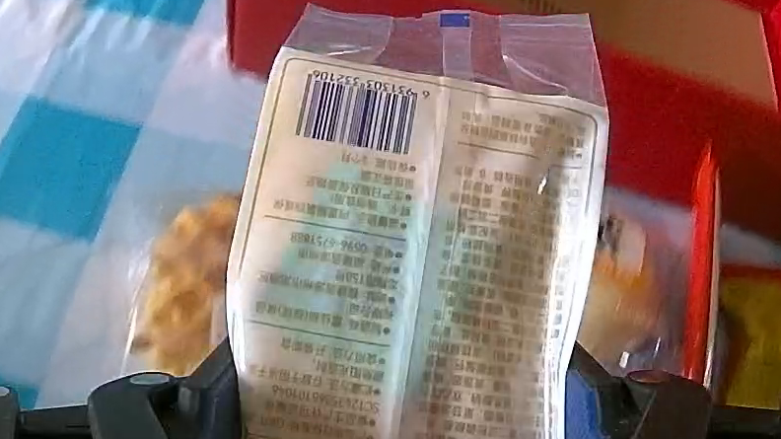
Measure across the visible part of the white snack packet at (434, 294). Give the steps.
Physical size ~ 6.3 cm
Endpoints: (228, 287), (583, 300)
Apparent size = sqrt((583 - 228)**2 + (300 - 287)**2) = 355 px
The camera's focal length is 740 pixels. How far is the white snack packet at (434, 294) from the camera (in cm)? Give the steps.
Distance = focal length * physical size / apparent size = 740 * 6.3 / 355 = 13.1 cm
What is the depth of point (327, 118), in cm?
13.1
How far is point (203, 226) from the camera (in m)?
0.239
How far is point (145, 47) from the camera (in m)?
0.307
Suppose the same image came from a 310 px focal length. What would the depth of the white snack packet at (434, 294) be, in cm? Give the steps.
Distance = focal length * physical size / apparent size = 310 * 6.3 / 355 = 5.5 cm
